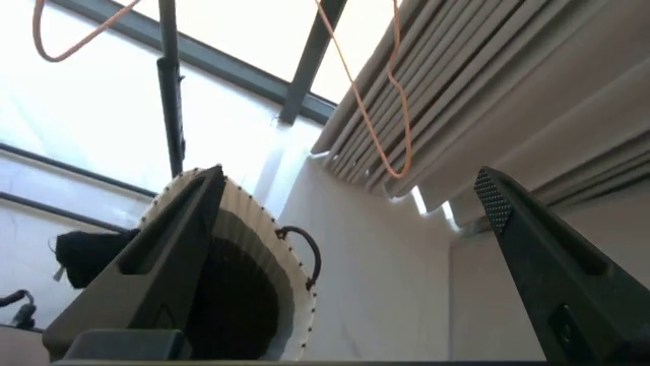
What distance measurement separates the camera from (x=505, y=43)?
819mm

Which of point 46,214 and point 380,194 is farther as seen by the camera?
point 380,194

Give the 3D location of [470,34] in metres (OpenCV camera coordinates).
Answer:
(0.372, -0.372, 0.817)

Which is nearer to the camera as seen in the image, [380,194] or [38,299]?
[38,299]

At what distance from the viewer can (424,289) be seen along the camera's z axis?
4.574ft

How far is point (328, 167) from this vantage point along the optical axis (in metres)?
1.40

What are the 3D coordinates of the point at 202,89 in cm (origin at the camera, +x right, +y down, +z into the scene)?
(-45.9, -35.5, 125.8)

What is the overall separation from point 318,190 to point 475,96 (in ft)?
2.21

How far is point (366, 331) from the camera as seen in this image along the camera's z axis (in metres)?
1.26

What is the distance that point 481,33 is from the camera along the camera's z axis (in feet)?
2.64

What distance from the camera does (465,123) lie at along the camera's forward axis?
1.05m

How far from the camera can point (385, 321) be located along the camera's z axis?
51.13 inches

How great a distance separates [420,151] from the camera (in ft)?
4.04

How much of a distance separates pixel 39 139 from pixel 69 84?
0.702 ft

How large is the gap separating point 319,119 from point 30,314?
1167 millimetres

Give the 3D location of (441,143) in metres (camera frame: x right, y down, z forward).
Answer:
(0.419, -0.136, 1.157)

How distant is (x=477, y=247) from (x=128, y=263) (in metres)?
1.48

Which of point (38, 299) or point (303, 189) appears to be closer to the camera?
point (38, 299)

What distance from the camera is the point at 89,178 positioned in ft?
3.53

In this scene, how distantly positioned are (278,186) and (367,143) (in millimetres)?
378

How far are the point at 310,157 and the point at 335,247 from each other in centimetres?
38.8
